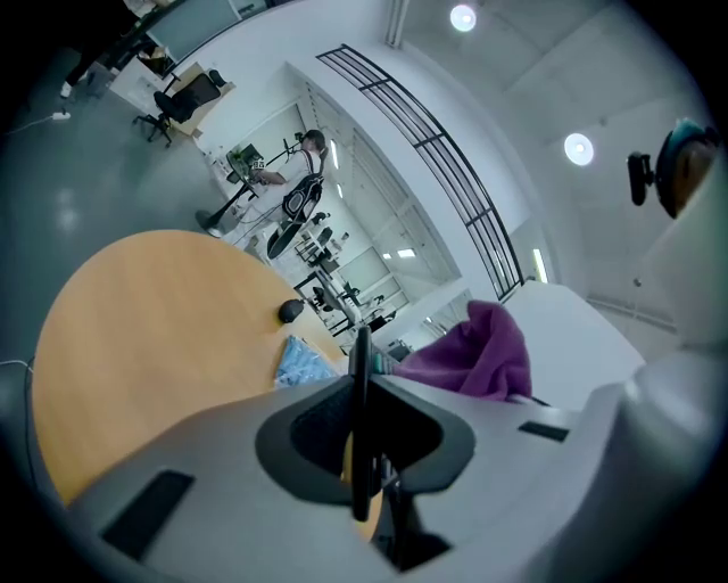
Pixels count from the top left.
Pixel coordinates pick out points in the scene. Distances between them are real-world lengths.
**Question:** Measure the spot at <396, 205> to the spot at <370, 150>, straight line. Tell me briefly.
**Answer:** My estimate is 3.9 ft.

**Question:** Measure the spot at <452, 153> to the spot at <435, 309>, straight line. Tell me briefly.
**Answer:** My estimate is 8.7 ft.

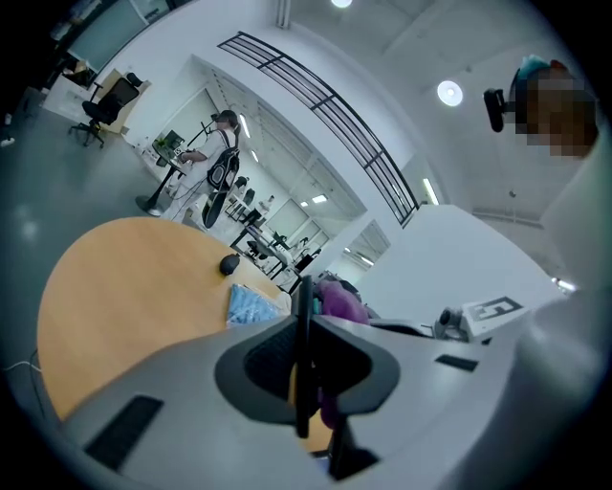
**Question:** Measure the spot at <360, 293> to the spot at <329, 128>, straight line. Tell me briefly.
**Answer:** My estimate is 10.0 ft.

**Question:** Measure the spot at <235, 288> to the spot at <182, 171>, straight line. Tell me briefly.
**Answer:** My estimate is 5.0 ft.

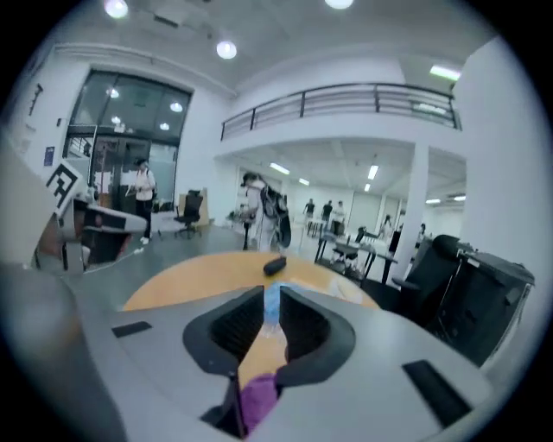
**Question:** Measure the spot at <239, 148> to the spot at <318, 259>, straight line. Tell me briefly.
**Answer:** My estimate is 11.3 ft.

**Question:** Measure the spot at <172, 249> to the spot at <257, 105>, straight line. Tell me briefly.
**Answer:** My estimate is 13.5 ft.

